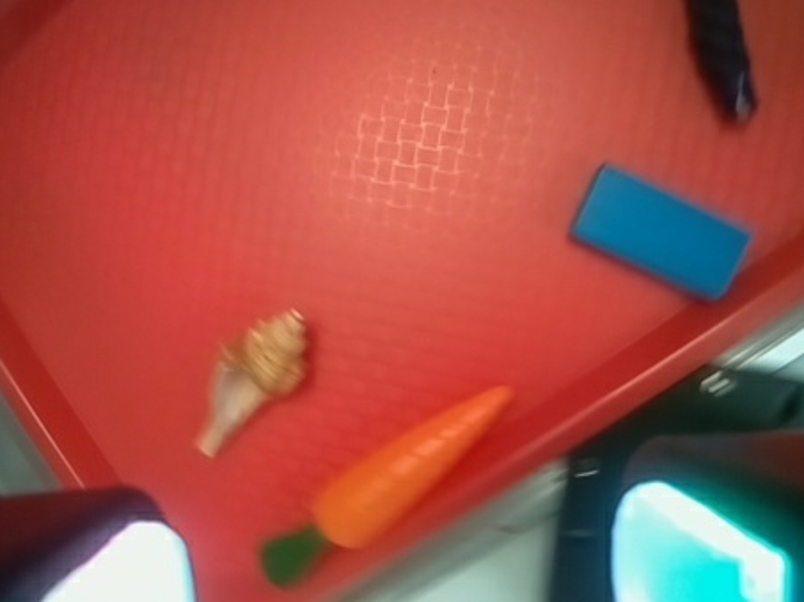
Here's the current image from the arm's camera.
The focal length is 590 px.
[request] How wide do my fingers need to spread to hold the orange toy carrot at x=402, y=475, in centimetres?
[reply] 2.7 centimetres
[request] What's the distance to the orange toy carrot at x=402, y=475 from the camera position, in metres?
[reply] 0.226 metres
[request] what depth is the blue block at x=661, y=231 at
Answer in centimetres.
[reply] 22.3 centimetres
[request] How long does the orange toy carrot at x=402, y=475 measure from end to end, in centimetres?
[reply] 12.7 centimetres
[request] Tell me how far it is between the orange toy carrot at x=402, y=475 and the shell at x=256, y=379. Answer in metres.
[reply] 0.068 metres
